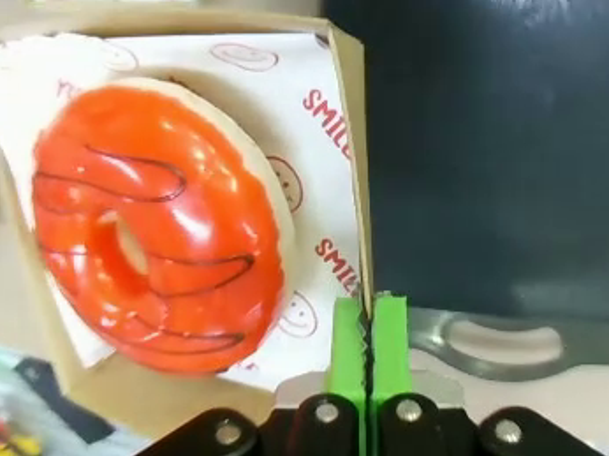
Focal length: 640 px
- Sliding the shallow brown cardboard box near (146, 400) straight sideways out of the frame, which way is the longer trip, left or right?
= right
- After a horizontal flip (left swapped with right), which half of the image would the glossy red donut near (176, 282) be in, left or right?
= right
